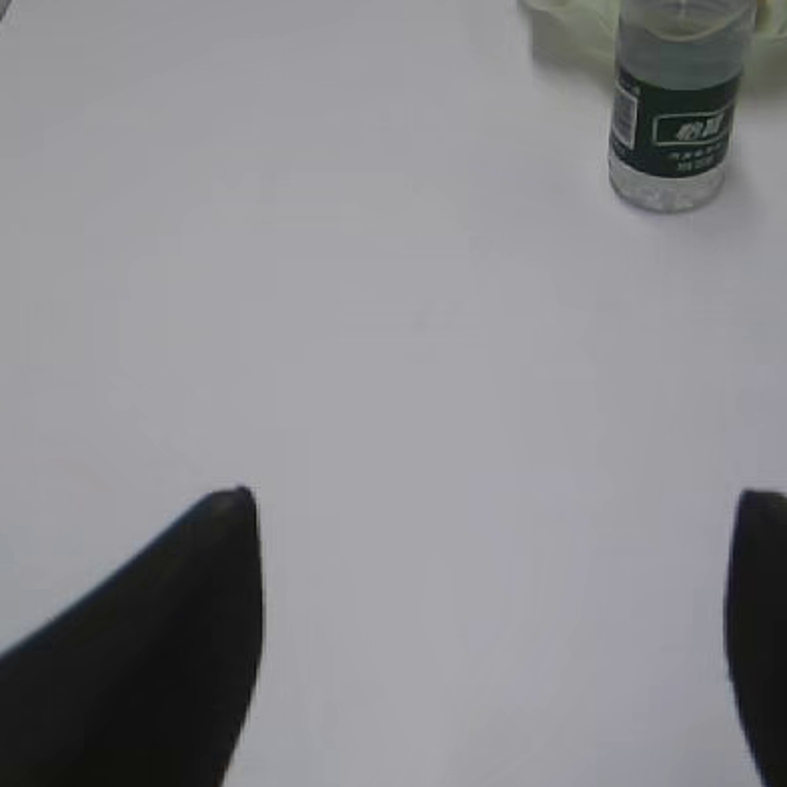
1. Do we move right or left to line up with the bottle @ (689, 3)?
right
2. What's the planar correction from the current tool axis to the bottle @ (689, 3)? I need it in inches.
right by 3.5, up by 1.5
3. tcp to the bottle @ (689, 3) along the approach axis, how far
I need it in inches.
13.0
